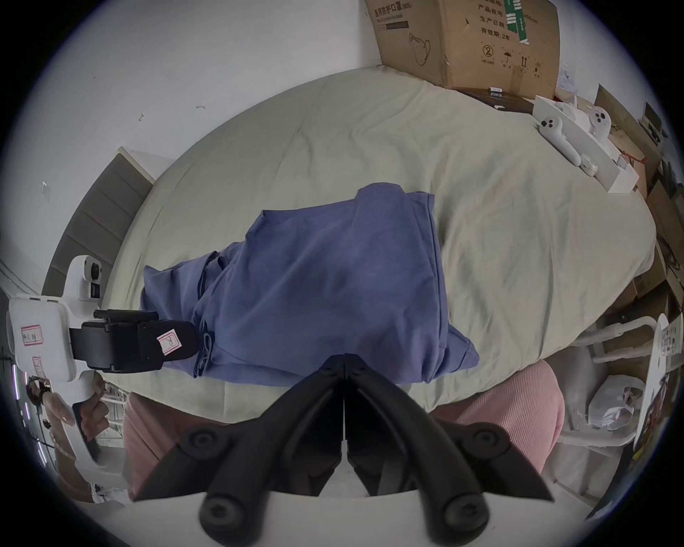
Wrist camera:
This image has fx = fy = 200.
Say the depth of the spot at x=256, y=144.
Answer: The camera is separated from the spot at x=256, y=144 by 389 mm.
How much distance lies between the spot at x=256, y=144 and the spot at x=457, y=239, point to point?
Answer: The actual distance between the spot at x=256, y=144 and the spot at x=457, y=239 is close to 469 mm.
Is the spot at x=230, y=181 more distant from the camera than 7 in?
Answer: Yes.
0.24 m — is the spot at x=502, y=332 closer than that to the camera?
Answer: Yes.
